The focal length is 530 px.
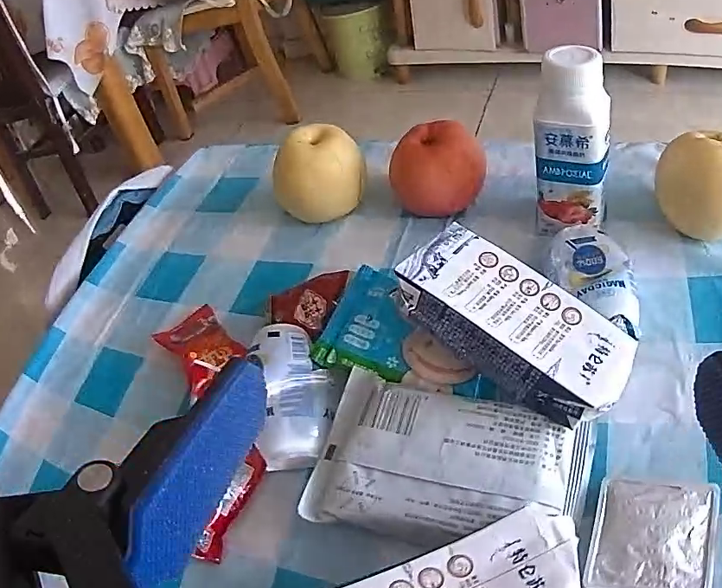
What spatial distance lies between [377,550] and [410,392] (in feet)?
0.297

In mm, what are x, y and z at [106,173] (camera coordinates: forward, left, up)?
(1665, 898, 368)

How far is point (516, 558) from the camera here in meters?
0.210

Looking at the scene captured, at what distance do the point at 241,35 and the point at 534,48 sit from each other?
1208 mm

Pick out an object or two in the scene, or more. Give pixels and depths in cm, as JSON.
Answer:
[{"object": "TV cabinet", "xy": [654, 20], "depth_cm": 106.9}, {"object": "yellow pear", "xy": [319, 172], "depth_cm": 41.1}, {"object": "white pouch", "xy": [445, 461], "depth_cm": 26.2}, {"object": "red snack wrapper", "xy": [204, 341], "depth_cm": 36.6}, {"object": "yogurt bottle", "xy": [571, 141], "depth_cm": 30.8}, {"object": "red apple", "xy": [438, 167], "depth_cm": 38.2}]

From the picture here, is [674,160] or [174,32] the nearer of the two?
[674,160]

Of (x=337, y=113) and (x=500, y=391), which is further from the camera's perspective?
(x=337, y=113)

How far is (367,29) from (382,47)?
0.081m

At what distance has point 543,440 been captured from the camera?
258mm

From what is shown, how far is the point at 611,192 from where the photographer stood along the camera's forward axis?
0.384m

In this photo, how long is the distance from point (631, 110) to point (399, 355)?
47.55 inches

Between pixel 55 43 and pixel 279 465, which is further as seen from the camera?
pixel 55 43

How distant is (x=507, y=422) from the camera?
269 millimetres

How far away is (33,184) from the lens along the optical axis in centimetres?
155.6

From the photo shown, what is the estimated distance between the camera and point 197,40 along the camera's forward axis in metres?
1.675

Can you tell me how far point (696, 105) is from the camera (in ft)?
3.717

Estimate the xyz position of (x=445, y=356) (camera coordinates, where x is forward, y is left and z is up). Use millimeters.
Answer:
(306, -48, -36)

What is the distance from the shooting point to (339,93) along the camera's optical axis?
1.607m
